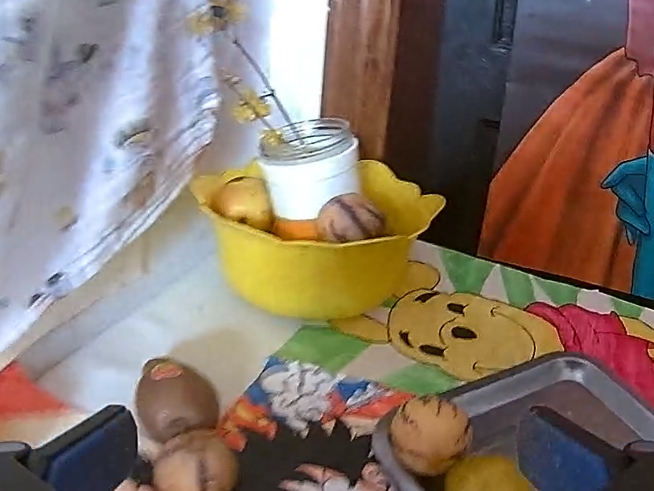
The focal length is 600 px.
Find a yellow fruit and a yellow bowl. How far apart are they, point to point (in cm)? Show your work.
Yellow fruit: pixel (243, 200), depth ≈ 51.3 cm
Yellow bowl: pixel (297, 279), depth ≈ 47.7 cm
Offset in the image plane ≈ 8.4 cm
Depth offset = 51.3 − 47.7 = 3.6 cm
Distance = √(offset in the image plane² + depth offset²) = √(8.4² + 3.6²) = 9.1 cm
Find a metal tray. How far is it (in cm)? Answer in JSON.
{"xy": [569, 385], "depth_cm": 44.3}
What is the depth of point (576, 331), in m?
0.544
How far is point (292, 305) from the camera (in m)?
0.501
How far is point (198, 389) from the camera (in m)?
0.369
